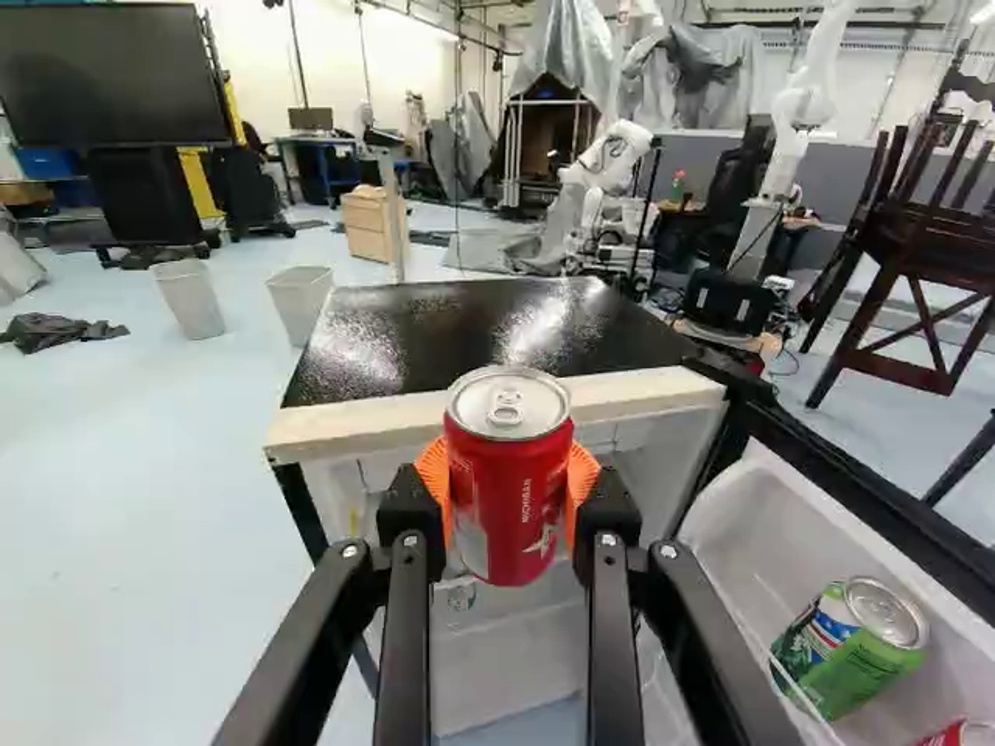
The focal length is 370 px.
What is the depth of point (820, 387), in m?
1.741
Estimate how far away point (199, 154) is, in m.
3.795
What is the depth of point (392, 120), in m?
6.861
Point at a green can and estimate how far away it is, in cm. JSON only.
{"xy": [862, 636], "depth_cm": 24.0}
